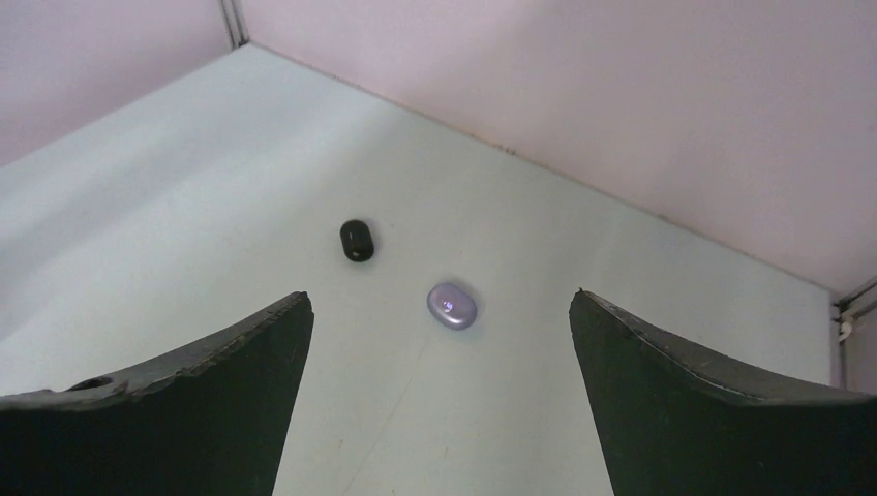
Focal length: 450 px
How far is the small black capsule located at column 357, row 243 in front of your fingers, counting only the direction they point?
=> 28.8 cm.
By how much, and which way, is the small black capsule located at column 357, row 243 off to the side of the gripper?
=> Left 10.9 cm.
